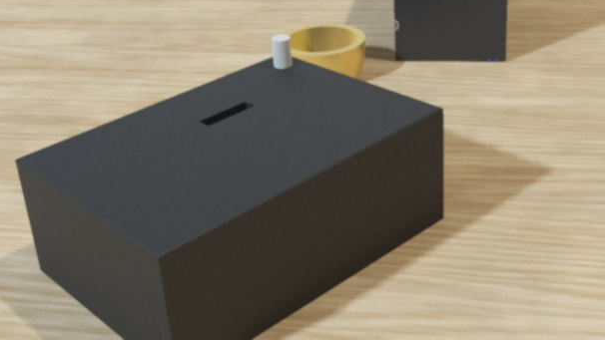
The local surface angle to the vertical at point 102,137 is 90 degrees.
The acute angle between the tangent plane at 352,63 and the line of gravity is 6 degrees.
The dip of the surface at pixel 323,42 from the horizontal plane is 83 degrees.
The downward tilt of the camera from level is 29 degrees.
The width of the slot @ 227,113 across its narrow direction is 0.2 in.
